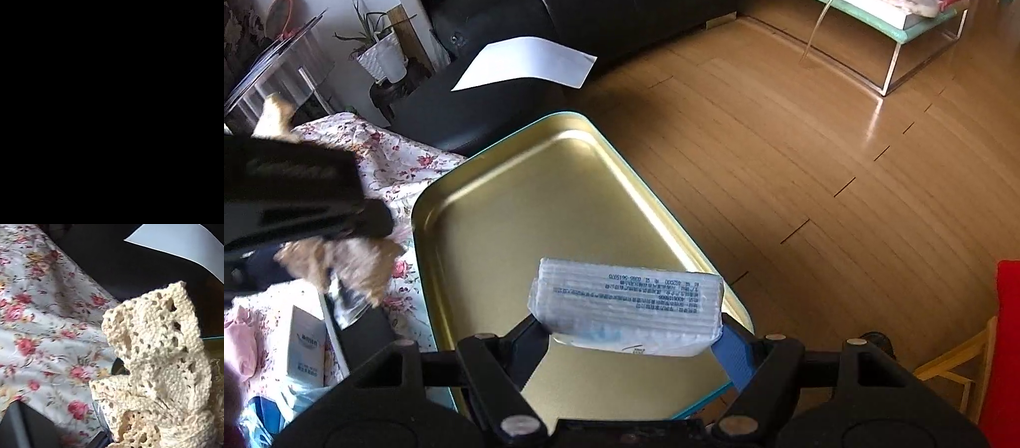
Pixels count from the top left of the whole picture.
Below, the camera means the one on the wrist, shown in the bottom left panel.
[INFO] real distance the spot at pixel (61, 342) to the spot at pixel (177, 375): 0.252 m
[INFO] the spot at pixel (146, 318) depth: 0.109 m
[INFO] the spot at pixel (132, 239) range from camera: 0.667 m
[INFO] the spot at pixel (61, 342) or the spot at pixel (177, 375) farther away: the spot at pixel (61, 342)
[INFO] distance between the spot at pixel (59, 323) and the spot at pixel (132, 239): 0.359 m
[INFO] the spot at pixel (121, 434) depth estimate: 0.118 m
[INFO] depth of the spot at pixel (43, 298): 0.422 m
